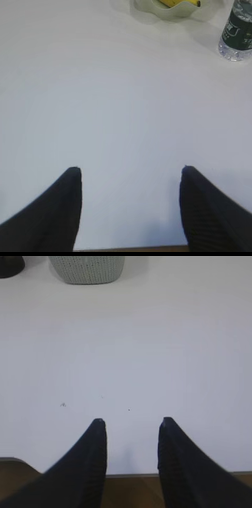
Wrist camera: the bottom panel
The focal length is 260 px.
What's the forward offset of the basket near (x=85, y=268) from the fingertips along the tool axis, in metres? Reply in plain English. Measured along the approach axis, the fingertips are short of the basket near (x=85, y=268) by 0.423 metres.
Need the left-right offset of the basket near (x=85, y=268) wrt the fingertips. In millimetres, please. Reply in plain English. The horizontal offset in the image from the tool tip to the basket near (x=85, y=268) is 76 millimetres to the left.
